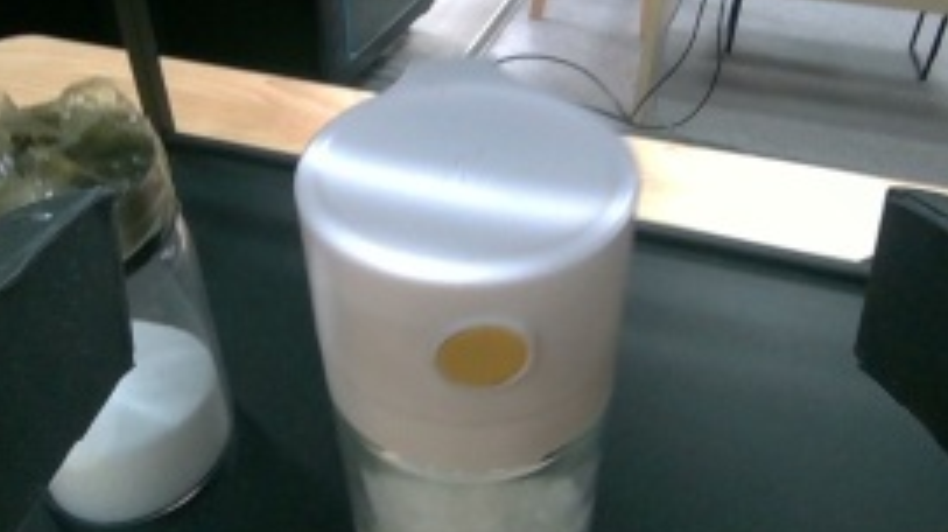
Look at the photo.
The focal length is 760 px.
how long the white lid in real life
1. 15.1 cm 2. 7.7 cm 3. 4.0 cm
2

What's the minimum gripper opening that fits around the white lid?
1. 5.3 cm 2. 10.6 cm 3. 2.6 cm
1

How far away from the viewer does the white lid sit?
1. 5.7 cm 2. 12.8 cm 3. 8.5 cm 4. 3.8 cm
2

